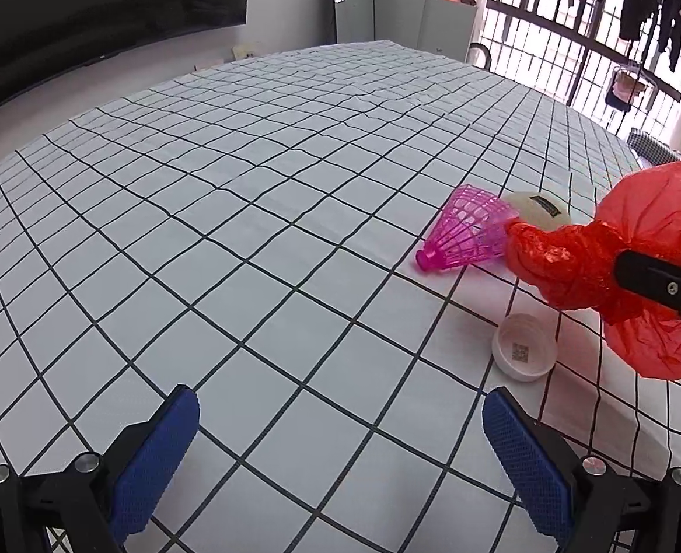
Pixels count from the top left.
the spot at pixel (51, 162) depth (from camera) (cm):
29.8
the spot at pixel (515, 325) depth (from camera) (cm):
19.3
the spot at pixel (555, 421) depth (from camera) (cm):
15.9
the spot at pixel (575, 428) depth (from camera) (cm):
15.5
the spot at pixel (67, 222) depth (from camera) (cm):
22.8
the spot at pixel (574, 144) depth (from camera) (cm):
51.6
